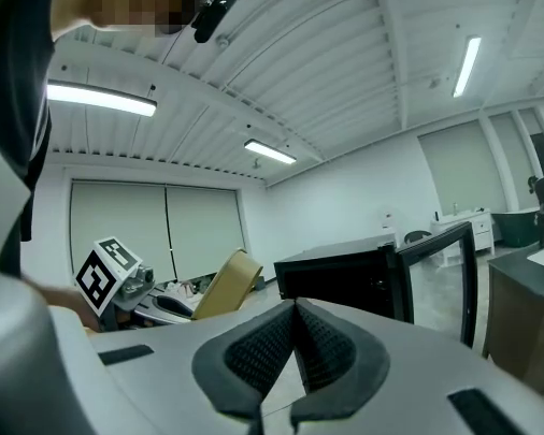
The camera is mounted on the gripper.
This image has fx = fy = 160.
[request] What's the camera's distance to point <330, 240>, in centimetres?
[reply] Somewhere near 355.0 centimetres.
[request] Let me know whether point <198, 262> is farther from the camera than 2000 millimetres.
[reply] Yes.
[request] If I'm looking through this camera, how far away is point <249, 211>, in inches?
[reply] Roughly 167.7 inches from the viewpoint.
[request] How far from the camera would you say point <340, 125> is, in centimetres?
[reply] Depth: 261.5 centimetres.
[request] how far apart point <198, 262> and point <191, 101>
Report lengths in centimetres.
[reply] ~290.1 centimetres
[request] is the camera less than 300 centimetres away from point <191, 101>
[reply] Yes.
